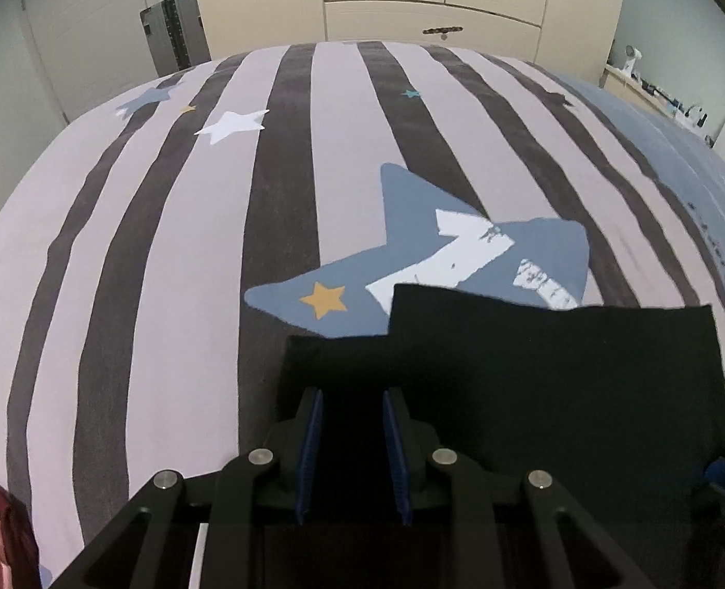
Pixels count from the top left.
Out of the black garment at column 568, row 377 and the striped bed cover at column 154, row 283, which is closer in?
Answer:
black garment
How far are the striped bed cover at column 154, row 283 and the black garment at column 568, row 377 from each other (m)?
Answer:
0.217
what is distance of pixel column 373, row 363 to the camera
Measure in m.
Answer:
0.125
